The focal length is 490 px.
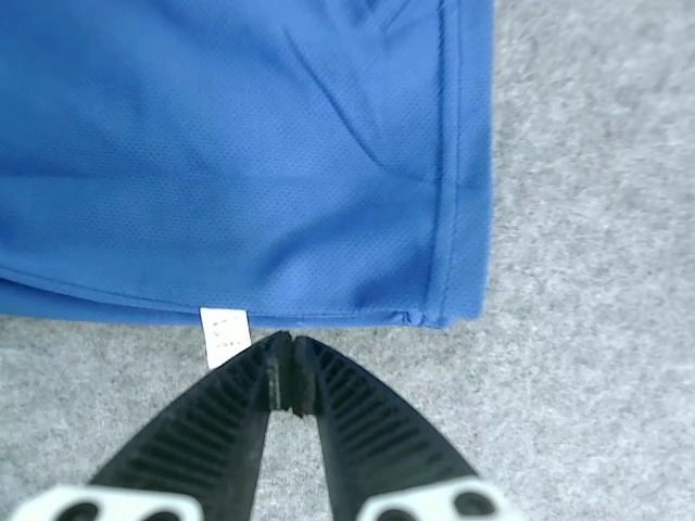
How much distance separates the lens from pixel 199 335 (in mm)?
177

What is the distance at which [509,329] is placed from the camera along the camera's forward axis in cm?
18.2

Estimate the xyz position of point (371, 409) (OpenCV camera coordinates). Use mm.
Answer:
(6, 31, 99)

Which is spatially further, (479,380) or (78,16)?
(479,380)

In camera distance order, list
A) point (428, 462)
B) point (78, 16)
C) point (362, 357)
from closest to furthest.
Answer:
point (428, 462), point (78, 16), point (362, 357)

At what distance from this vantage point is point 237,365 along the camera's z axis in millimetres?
112

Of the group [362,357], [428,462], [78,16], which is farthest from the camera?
[362,357]

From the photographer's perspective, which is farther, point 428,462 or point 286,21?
point 286,21

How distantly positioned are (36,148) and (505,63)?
0.508 feet

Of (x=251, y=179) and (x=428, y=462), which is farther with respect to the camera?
(x=251, y=179)

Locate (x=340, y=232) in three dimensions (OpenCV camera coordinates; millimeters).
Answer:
(0, -7, 166)

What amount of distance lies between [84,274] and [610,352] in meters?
0.19

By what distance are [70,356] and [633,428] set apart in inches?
8.40

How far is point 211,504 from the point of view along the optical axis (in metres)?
0.08

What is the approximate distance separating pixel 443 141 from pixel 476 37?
34mm

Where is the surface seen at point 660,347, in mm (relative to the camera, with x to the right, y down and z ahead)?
(121, 35, 188)

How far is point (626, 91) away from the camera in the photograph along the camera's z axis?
0.17 metres

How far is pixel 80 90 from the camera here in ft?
0.51

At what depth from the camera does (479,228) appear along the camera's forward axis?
163 mm

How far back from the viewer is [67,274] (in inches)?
6.34

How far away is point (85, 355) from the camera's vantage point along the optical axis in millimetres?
177

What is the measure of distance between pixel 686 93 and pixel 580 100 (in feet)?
0.13

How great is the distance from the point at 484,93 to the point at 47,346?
174 millimetres
